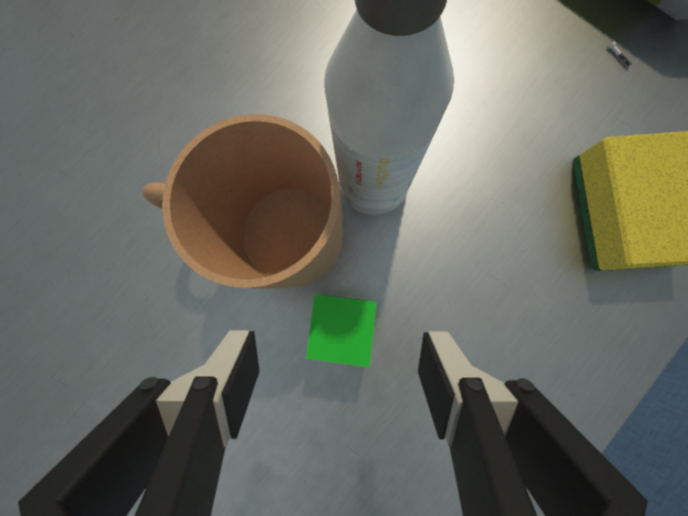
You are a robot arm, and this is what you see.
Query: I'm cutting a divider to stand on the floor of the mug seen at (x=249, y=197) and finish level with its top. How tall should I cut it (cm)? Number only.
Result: 8.9
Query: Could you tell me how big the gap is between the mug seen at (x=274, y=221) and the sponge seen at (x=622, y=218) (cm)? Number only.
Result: 18.9
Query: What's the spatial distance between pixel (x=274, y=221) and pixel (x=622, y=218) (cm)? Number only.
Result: 25.0
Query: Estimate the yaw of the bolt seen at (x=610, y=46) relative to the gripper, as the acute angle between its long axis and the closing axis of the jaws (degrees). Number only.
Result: 57
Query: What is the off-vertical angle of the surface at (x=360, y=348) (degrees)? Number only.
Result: 90
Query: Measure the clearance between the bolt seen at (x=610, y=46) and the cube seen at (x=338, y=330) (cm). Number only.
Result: 29.1
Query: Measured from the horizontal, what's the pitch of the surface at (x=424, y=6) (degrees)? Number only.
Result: 90
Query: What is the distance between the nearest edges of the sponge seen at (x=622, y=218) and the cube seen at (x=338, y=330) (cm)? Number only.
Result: 17.0
